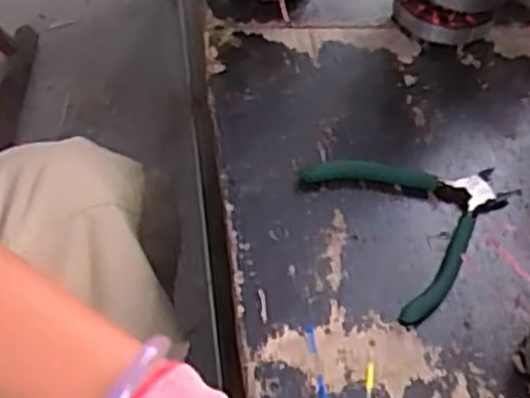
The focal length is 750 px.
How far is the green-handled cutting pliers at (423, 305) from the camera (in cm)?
53.4
